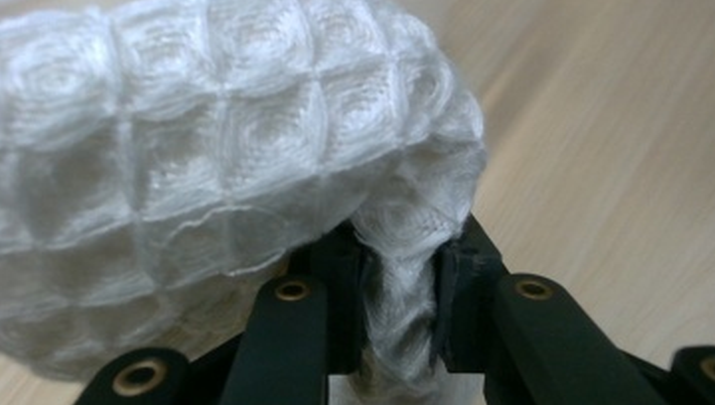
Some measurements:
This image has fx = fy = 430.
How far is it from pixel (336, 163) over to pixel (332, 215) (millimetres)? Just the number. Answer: 10
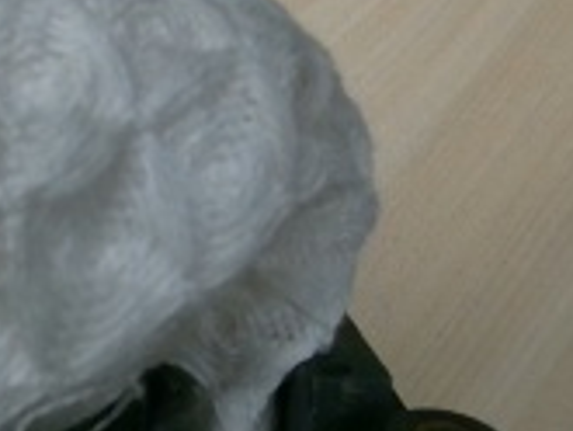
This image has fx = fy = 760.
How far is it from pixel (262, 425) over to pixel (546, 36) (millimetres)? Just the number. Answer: 184
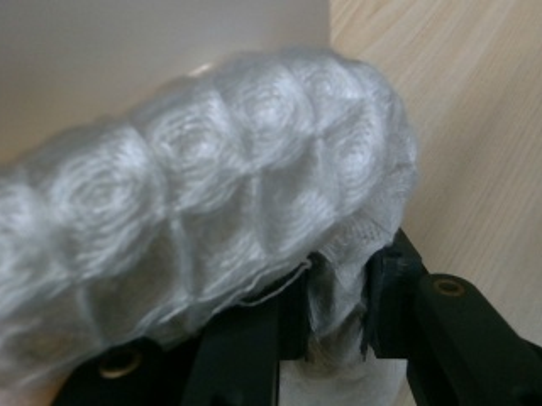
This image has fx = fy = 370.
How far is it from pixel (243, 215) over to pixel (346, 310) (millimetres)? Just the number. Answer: 34
